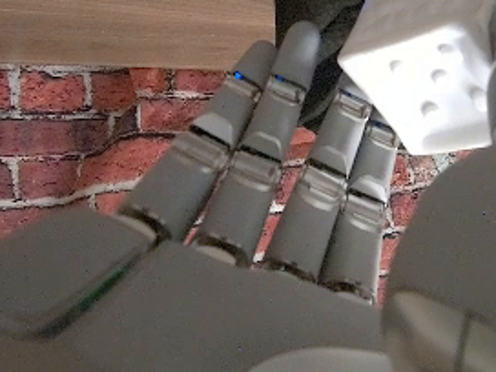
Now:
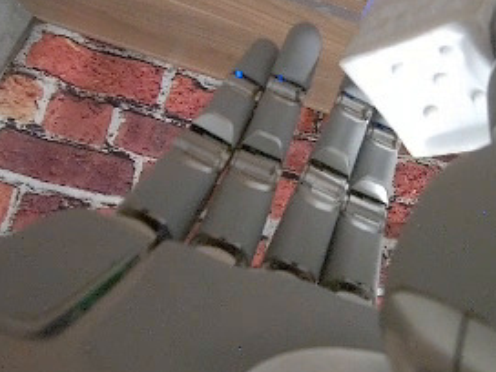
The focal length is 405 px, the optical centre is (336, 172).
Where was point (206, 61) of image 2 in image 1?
[40, 52]
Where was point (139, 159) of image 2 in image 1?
[12, 161]
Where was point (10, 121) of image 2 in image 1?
out of view
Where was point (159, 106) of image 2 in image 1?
[14, 107]
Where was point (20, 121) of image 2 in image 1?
out of view
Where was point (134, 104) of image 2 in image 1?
out of view
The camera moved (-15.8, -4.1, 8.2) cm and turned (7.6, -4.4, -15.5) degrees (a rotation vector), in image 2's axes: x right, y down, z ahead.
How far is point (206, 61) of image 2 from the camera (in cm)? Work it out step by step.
Same point in image 1: (40, 52)
Lens distortion: small, but non-square pixels can throw off triangulation
Depth: about 56.6 cm
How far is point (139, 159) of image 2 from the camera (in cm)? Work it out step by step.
Same point in image 1: (12, 161)
Lens distortion: small
Without the rotation = (12, 161) rotated by (-7.6, 4.4, 15.5) degrees = (69, 136)
Parallax in x = 69 - 139 = -70 px
Pixels from centre = 69 - 336 = -267 px
Depth = (focal length * move right - pixels from centre * move ahead) / parallax = (405 * (-15.8) - (-267) * 8.2) / (-70) = (-6399 - (-2189.4)) / (-70) = -4209.6 / (-70) = 60.1 cm
